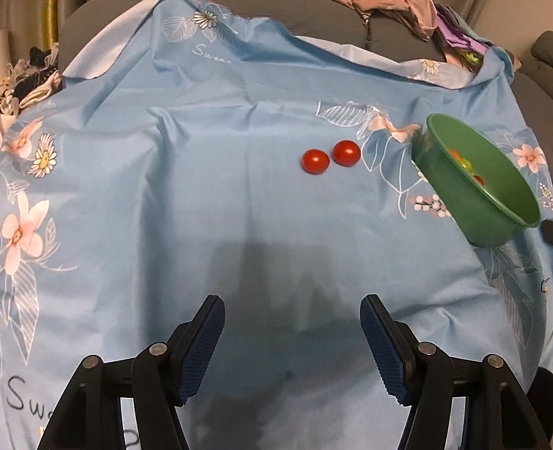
Question: Find the depth of the spot at (491, 106).
Answer: 49.6 centimetres

Question: In this image, is the cloth near (172, 197) over 9.3 centimetres away from the camera? Return a boolean.
Answer: true

Question: How long would a straight line from the cloth near (172, 197) to the bowl near (497, 214) be?
Answer: 31.4 centimetres

Question: Can you tell me which is farther away, the bowl near (497, 214) or the spot at (346, 145)?
Answer: the spot at (346, 145)

